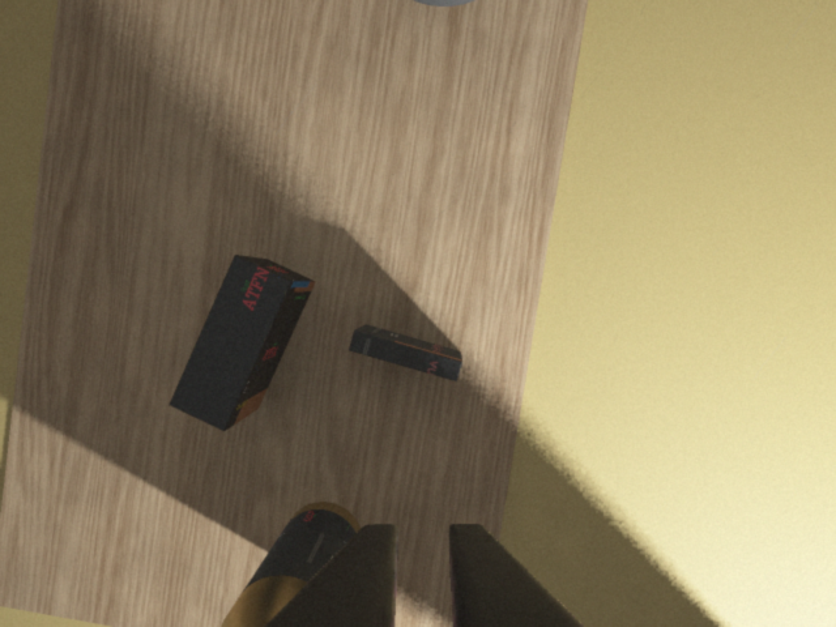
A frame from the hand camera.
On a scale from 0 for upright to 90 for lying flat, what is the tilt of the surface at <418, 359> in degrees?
approximately 90 deg
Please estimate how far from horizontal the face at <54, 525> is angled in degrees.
approximately 0 deg
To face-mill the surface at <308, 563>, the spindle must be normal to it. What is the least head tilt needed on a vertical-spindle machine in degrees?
approximately 90 deg
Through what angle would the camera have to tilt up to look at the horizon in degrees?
approximately 86 deg
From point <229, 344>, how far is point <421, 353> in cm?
approximately 12.3 centimeters
